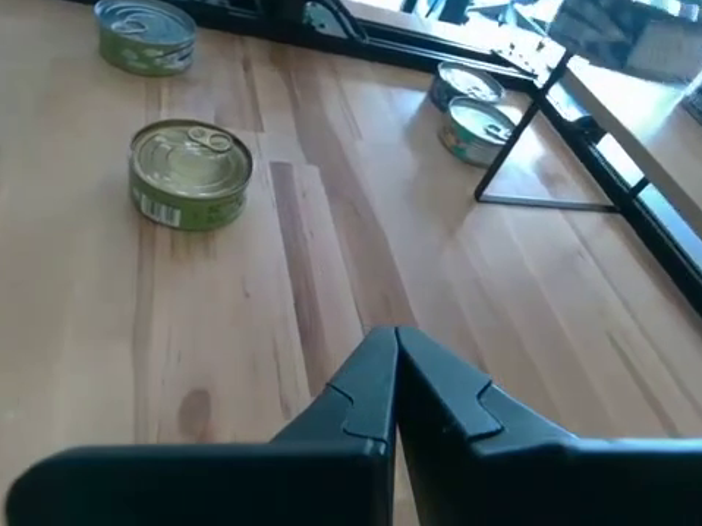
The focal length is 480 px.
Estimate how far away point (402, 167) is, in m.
0.466
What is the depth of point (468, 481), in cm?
5.9
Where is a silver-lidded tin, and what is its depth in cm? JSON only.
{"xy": [465, 81], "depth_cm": 56.9}
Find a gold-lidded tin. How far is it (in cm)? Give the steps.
Position in the image: (191, 158)
Endpoints: (130, 170), (249, 179)
Size in pixels = sqrt((249 - 130)**2 + (179 - 170)**2) = 119 px
Real size ~ 7.8 cm
Depth = focal length * real size / size in pixels = 480 * 7.8 / 119 = 31.5 cm
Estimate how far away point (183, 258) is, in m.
0.315
